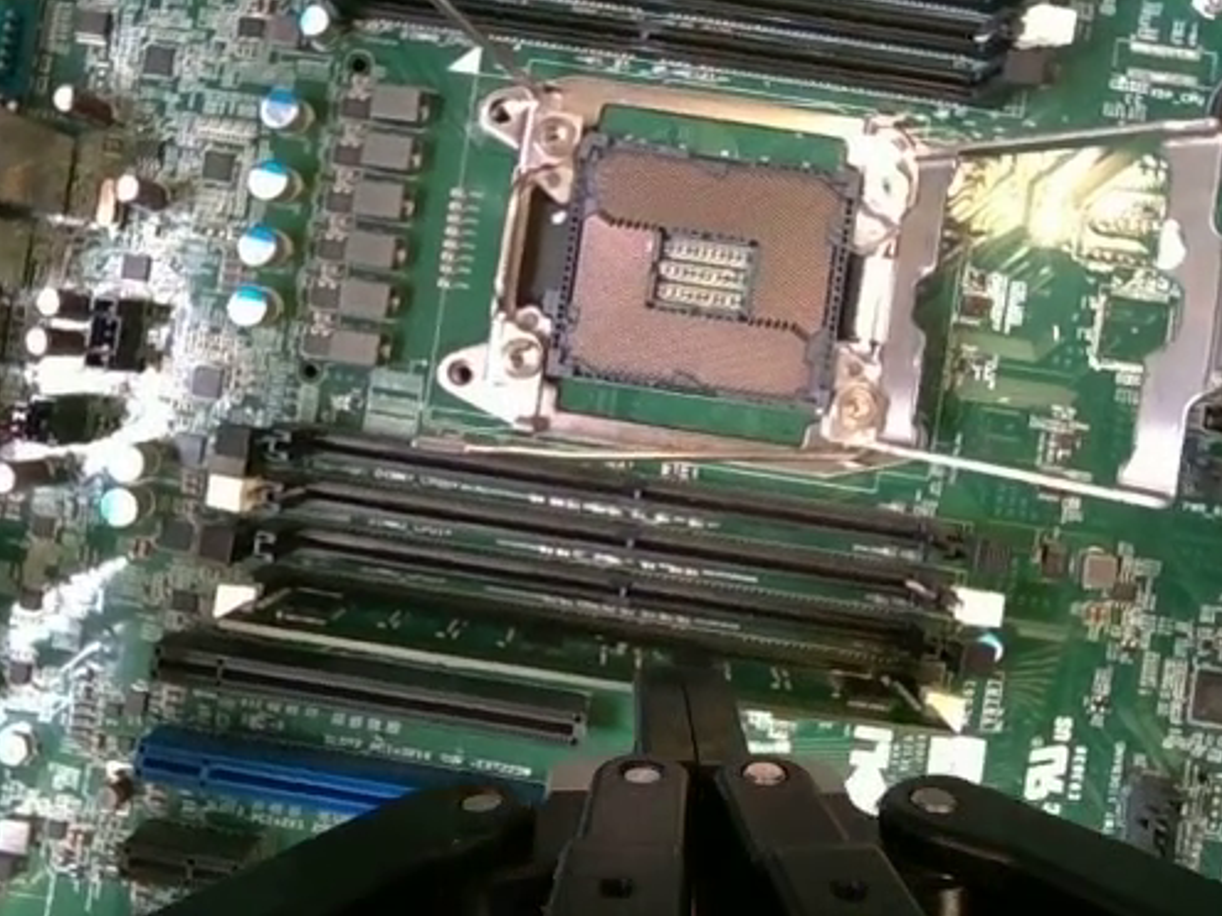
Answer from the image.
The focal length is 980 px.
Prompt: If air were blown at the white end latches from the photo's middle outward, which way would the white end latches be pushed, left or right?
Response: right

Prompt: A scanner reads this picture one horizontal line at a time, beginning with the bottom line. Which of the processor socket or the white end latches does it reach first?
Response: the white end latches

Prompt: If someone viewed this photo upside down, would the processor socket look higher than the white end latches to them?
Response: no

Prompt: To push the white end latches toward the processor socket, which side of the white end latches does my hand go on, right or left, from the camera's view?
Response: right

